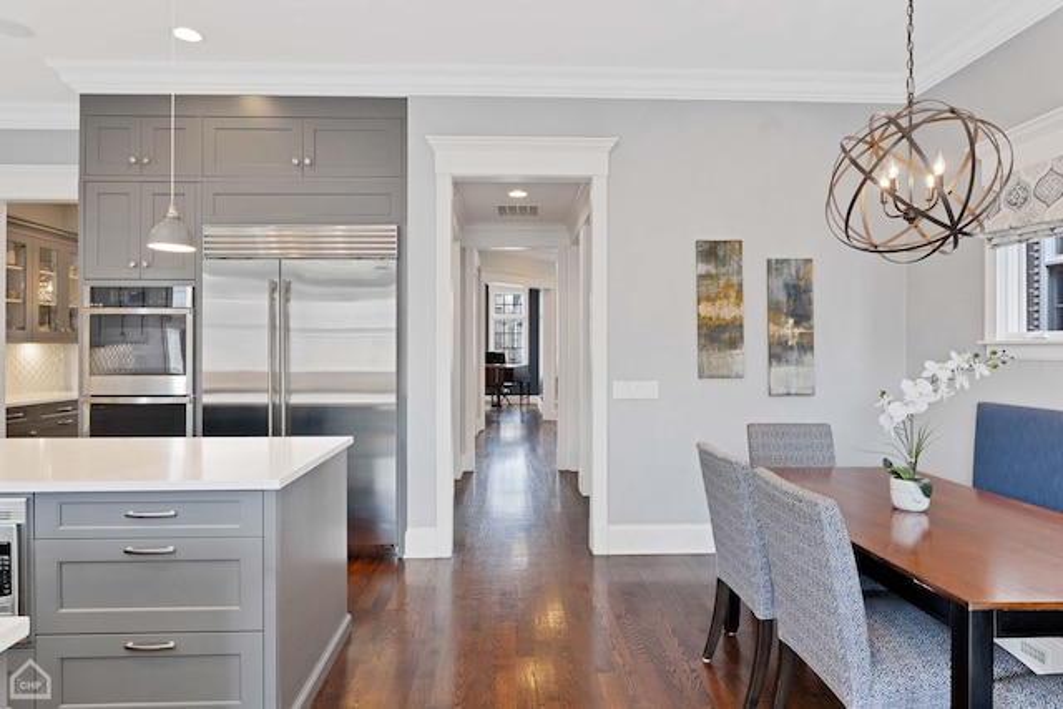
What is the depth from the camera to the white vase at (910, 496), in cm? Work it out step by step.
Opposite edges: (890, 498), (930, 499)
True span parallel to the image plane: about 14.5 cm
Span in pixels = sqrt((930 - 890)^2 + (499 - 498)^2) = 40 px
Focal length: about 660 px
Depth = focal length * true span / span in pixels = 660 * 14.5 / 40 = 239.2 cm
